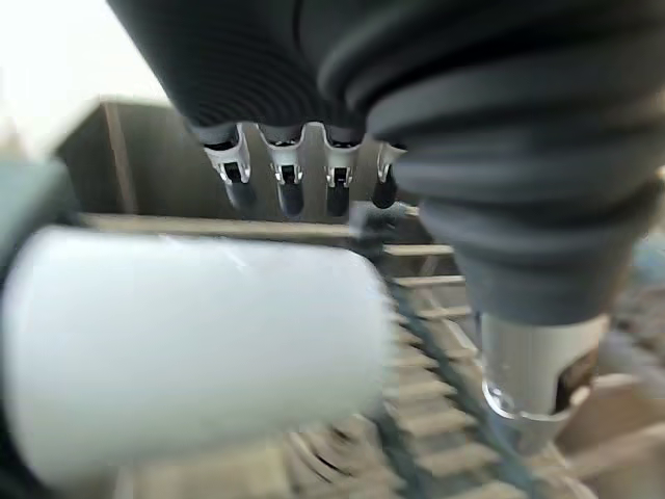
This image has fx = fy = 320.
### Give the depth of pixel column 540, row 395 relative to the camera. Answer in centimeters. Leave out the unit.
7.9

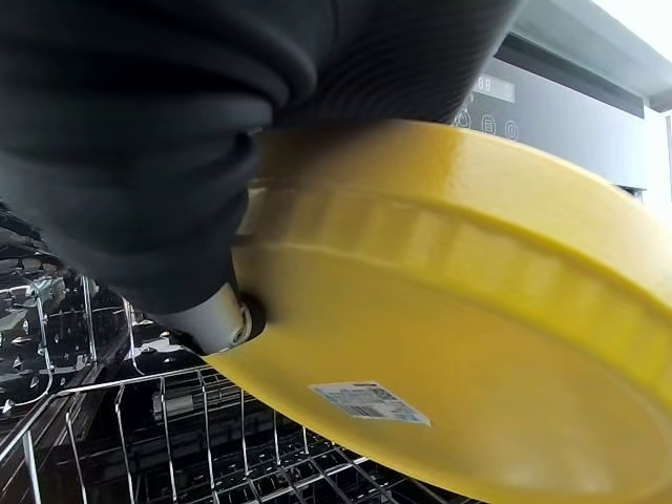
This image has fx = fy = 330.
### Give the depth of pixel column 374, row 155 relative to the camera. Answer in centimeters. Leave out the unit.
7.3

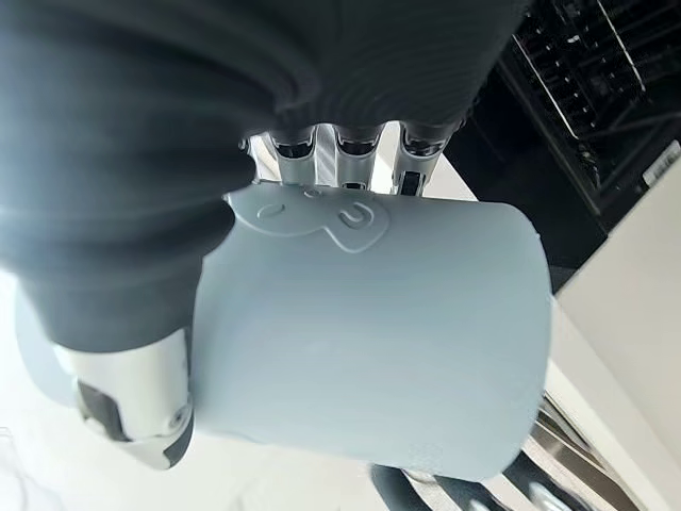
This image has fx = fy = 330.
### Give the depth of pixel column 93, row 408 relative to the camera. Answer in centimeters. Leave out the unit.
7.2

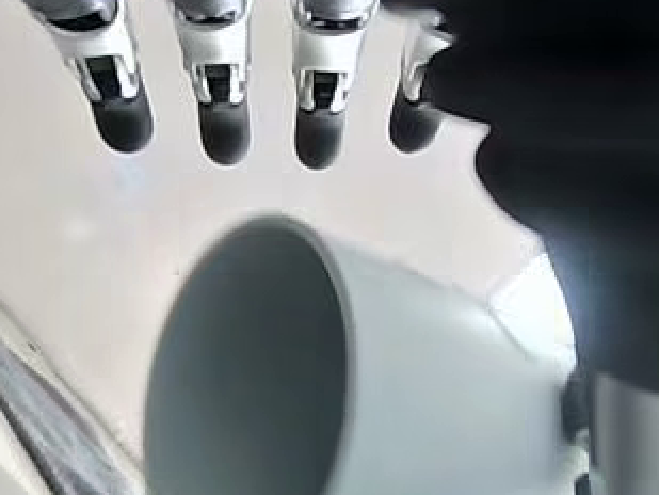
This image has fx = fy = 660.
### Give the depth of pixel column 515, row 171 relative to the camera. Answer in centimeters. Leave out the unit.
7.3

